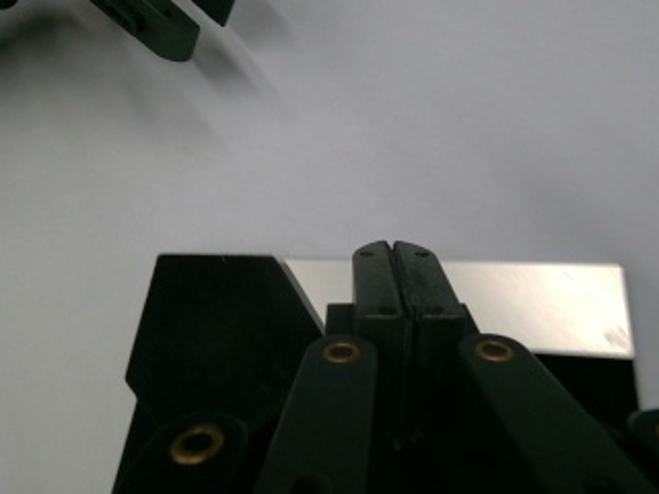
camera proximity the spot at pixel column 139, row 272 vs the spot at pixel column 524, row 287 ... the spot at pixel column 524, row 287
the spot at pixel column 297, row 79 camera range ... 204 millimetres
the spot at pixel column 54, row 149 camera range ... 226 millimetres
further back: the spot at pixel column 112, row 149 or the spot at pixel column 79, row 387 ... the spot at pixel column 112, row 149
